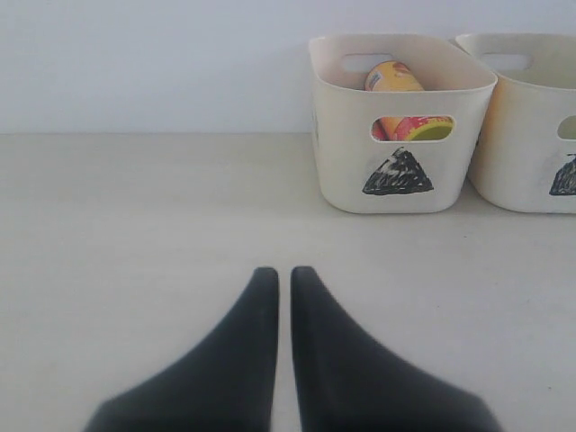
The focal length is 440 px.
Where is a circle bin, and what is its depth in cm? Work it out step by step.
Position in the image: (420, 175)
Edges: (315, 123), (481, 123)
Apparent size = 481 - 315 = 166 px
Real size ≈ 16.3 cm
Depth = focal length * real size / apparent size = 440 * 16.3 / 166 = 43.2 cm
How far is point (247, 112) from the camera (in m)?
0.678
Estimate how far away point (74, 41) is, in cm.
61.9
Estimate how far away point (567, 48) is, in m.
0.585
